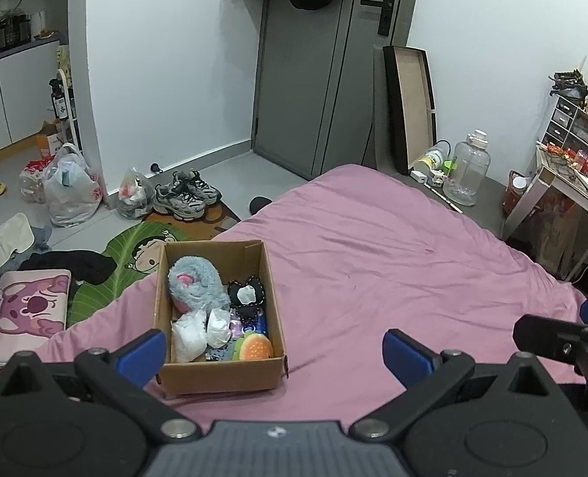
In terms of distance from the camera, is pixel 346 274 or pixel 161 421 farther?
pixel 346 274

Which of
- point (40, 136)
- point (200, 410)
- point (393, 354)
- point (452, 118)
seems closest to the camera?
point (393, 354)

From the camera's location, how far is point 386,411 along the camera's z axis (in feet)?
0.213

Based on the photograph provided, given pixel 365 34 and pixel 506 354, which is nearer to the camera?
pixel 506 354

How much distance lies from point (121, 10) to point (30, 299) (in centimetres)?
108.7

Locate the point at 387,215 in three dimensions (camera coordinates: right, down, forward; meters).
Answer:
(0.214, -0.055, 0.738)

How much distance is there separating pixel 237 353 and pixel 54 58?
94.08 inches

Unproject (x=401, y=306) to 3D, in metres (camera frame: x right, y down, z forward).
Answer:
(0.186, 0.115, 0.540)

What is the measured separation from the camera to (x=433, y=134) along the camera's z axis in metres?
1.189

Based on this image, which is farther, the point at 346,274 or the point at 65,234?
the point at 65,234

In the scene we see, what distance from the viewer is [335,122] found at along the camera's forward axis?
1492 mm

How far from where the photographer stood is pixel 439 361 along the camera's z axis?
0.092 meters

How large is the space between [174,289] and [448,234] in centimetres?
60.5

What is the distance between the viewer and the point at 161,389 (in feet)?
1.245

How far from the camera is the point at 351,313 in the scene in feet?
1.710

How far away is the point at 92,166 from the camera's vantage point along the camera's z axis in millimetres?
1280

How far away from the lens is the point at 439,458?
47mm

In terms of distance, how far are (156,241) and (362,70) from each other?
1.117 m

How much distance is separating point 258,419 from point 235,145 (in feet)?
5.389

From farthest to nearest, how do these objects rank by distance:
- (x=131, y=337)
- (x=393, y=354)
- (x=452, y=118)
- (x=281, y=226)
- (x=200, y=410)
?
(x=452, y=118)
(x=281, y=226)
(x=131, y=337)
(x=200, y=410)
(x=393, y=354)

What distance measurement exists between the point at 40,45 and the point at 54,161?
3.865ft

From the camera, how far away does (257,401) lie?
15.49 inches

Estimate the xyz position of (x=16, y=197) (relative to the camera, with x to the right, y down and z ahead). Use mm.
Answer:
(-1480, -244, 1305)
